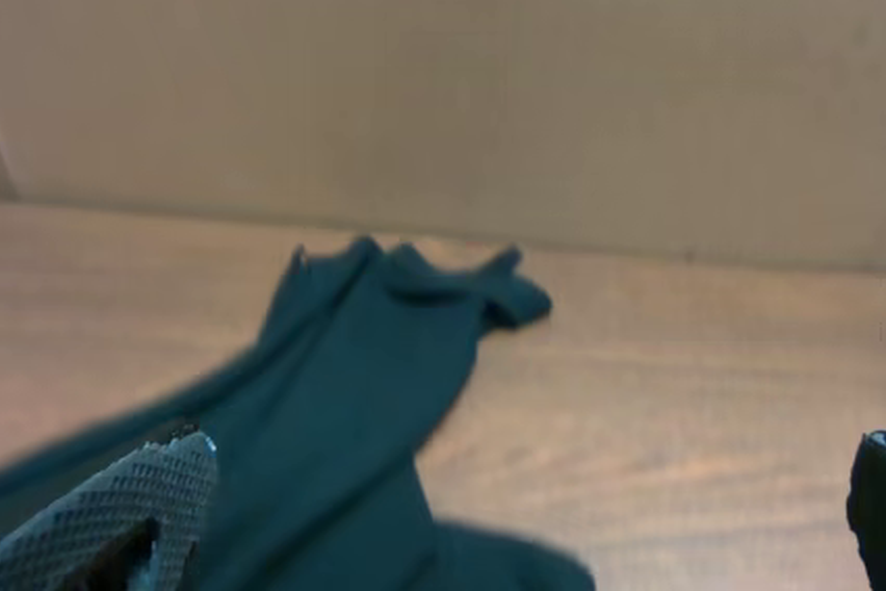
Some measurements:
Operator: what's the side-to-side gap from the fingers to the black garment seen at (x=317, y=413)
Robot: 13.0 centimetres to the left.
Operator: Give the depth of the black garment seen at (x=317, y=413) relative to the camera.
Robot: 40.3 centimetres.
